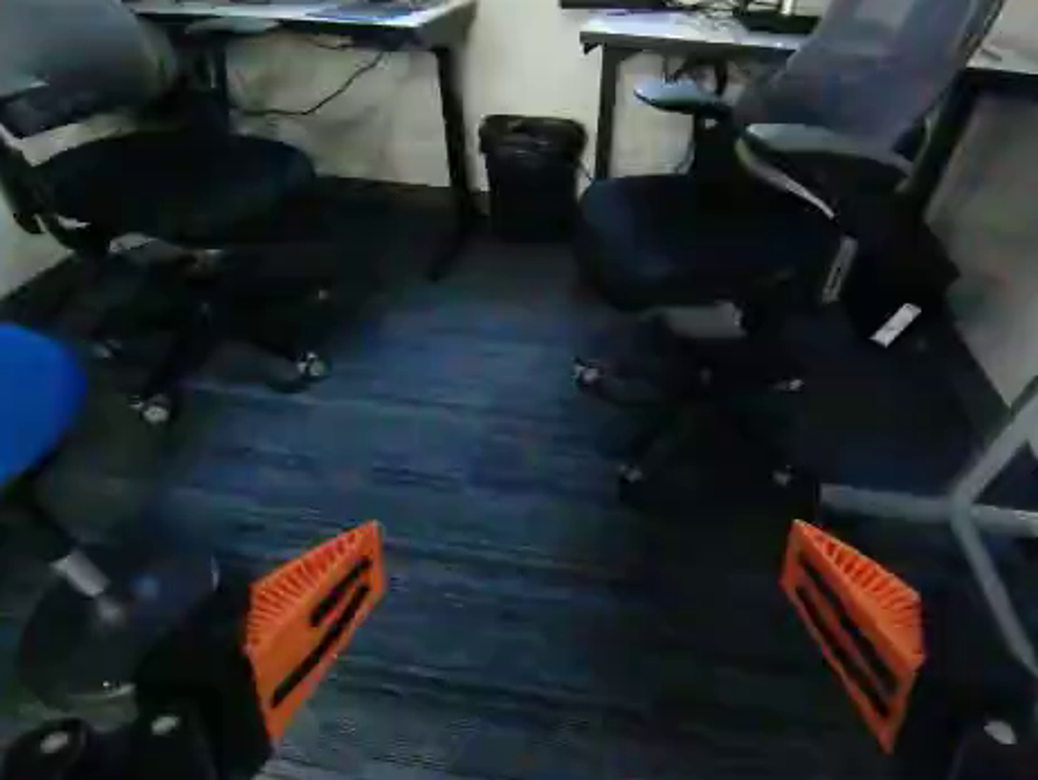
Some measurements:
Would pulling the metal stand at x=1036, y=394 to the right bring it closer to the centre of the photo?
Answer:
No
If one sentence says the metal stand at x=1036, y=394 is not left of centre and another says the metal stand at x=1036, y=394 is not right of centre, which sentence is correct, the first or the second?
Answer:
The first
